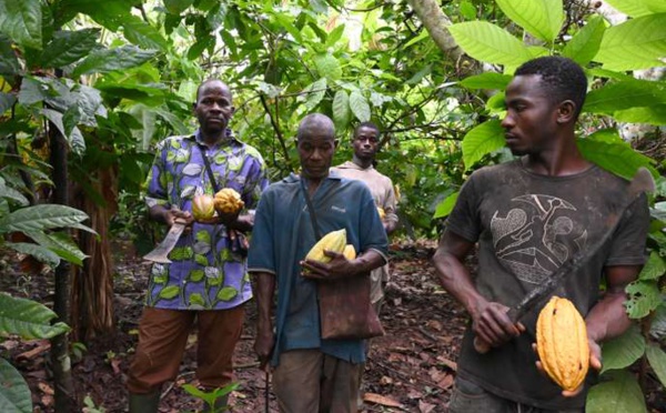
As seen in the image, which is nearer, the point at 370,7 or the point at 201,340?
the point at 201,340

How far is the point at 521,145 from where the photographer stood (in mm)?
1583

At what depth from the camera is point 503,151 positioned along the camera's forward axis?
301 cm

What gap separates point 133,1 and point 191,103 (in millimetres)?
1759

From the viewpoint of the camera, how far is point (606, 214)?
1.57 metres

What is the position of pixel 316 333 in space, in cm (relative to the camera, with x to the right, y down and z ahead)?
(-6, 47, 221)

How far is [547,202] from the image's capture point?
63.5 inches

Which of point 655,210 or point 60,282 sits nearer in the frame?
point 655,210

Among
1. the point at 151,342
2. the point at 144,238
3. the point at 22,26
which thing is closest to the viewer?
the point at 22,26

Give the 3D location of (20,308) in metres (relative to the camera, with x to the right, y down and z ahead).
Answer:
(-0.65, 0.21, 1.25)

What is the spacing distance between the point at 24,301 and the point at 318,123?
1.28 m

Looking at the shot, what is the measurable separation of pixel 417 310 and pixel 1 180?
4307 millimetres

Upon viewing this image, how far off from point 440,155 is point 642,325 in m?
4.02

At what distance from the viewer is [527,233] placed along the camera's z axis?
1.62 meters

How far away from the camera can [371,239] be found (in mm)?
2393

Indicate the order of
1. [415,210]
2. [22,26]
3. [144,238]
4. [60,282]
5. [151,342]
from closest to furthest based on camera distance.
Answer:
[22,26], [60,282], [151,342], [144,238], [415,210]

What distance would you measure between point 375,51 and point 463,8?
6.55ft

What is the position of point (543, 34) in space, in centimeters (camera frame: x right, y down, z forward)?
(60, -49, 171)

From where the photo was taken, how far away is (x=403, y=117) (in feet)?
14.2

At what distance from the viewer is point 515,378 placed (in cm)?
161

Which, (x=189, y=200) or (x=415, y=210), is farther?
(x=415, y=210)

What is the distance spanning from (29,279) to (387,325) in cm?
286

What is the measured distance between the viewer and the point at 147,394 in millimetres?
2666
